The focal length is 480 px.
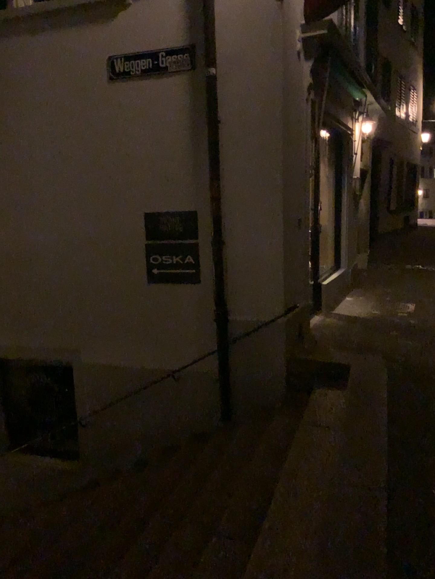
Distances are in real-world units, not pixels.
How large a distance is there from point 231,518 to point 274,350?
6.54 feet

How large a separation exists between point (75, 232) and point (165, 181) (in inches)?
45.6

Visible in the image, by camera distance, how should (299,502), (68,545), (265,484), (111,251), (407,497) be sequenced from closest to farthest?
(407,497), (299,502), (265,484), (68,545), (111,251)

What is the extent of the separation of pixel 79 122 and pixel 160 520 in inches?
144

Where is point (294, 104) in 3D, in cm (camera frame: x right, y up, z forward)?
(74, 170, 455)

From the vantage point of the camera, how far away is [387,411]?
130 inches

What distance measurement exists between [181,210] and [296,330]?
166 cm

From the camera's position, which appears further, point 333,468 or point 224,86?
point 224,86

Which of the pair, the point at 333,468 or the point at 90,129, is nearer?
the point at 333,468

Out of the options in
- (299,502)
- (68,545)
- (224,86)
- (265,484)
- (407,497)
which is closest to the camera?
(407,497)

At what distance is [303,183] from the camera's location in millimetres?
4809

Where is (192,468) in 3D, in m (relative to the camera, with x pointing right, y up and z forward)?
(-0.20, -1.57, 4.07)

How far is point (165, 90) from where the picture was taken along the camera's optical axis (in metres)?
4.39

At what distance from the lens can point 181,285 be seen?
4688 millimetres

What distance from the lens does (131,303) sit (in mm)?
4895

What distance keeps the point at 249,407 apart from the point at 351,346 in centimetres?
118

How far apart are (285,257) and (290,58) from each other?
181 cm

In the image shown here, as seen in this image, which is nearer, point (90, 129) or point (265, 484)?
point (265, 484)

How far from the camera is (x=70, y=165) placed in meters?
4.82

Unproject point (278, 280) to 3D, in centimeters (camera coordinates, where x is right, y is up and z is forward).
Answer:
(59, 3, 453)

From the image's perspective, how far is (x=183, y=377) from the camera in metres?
4.93

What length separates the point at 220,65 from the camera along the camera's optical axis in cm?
420

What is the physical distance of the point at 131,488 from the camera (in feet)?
14.3
